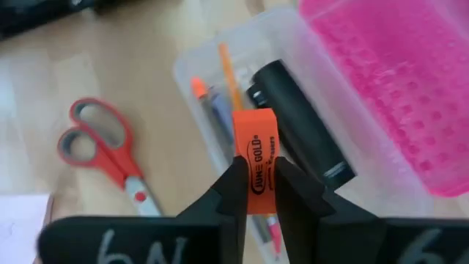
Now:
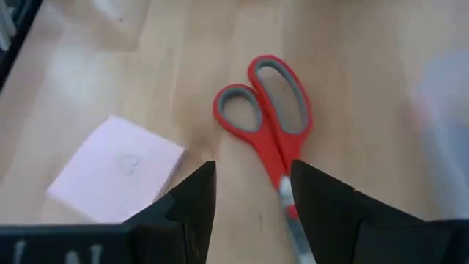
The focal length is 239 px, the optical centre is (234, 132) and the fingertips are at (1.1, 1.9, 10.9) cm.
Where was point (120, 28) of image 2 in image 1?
out of view
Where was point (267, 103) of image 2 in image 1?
[95, 132]
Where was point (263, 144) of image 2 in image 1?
[104, 163]
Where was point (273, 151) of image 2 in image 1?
[112, 165]
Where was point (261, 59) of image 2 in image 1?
[77, 103]
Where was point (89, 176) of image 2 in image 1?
out of view
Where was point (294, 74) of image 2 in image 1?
[107, 105]
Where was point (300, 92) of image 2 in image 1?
[114, 116]
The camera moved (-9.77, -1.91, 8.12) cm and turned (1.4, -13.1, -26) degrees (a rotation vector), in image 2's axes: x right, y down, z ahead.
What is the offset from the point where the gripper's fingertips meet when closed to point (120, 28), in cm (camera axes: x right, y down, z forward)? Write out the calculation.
Same point in image 1: out of view, so can't triangulate
Estimated depth: about 24.6 cm
Right of the camera = (x - centre x) * depth / focal length = (120 - 234) * 24.6 / 239 = -11.7 cm
Down from the camera = (y - centre y) * depth / focal length = (28 - 132) * 24.6 / 239 = -10.7 cm
From the fingertips = (right, down, depth) - fingertips = (-11.7, -10.7, 24.6) - (1.1, 1.9, 10.9) = (-12.8, -12.6, 13.7) cm
Between the fingers? no
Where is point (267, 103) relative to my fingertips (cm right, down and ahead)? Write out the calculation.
Same point in image 1: (95, 132)
Lens distortion: small
With the camera's turn undone = (95, 132) rotated by (-1.4, 13.1, 26) degrees = (170, 94)
Parallax in x = 170 - 267 = -97 px
Pixels from centre = 170 - 234 = -64 px
Depth = (focal length * move right - pixels from centre * move ahead) / parallax = (239 * (-9.77) - (-64) * 8.12) / (-97) = (-2335.03 - (-519.68)) / (-97) = -1815.35 / (-97) = 18.7 cm
Right of the camera = (x - centre x) * depth / focal length = (267 - 234) * 18.7 / 239 = 2.6 cm
Down from the camera = (y - centre y) * depth / focal length = (103 - 132) * 18.7 / 239 = -2.3 cm
From the fingertips = (right, down, depth) - fingertips = (2.6, -2.3, 18.7) - (1.1, 1.9, 10.9) = (1.5, -4.2, 7.8) cm
Between the fingers? no
